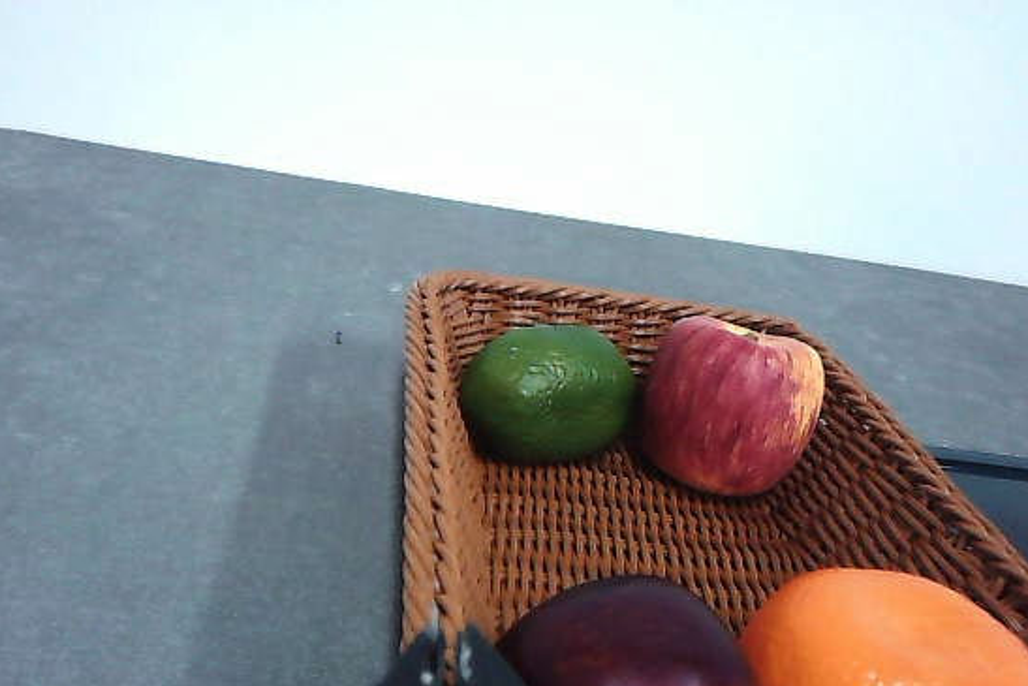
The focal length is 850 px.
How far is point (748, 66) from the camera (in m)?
0.67
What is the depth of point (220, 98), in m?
0.67
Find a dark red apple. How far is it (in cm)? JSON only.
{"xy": [639, 671], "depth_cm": 19.7}
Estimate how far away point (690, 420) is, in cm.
34.2
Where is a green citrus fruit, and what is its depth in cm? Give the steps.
Pixel: (547, 389)
Edge pixels: (547, 326), (547, 461)
Size in pixels = 461 - 326 = 135 px
Physical size: about 5.6 cm
Depth = focal length * physical size / size in pixels = 850 * 5.6 / 135 = 35.3 cm
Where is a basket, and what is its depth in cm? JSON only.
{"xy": [497, 534], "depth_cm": 32.5}
